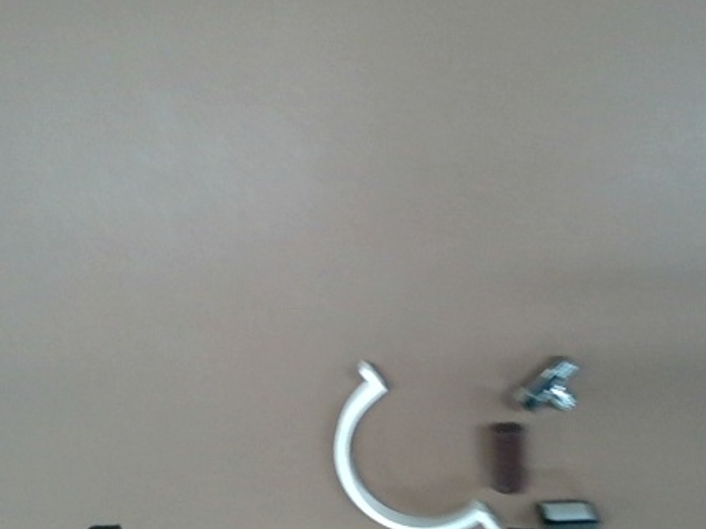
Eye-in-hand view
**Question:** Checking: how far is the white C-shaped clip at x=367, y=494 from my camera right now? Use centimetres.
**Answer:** ~60.9cm.

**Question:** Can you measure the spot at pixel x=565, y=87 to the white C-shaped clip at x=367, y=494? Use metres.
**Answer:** ~0.416m.

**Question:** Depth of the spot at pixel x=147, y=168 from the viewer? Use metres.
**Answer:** ~0.607m.

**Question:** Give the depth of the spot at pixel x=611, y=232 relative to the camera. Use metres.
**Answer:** ~0.583m.

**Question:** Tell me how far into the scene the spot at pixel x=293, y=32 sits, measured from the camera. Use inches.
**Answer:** ~23.2in.

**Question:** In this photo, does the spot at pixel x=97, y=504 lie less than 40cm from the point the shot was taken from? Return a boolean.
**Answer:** False

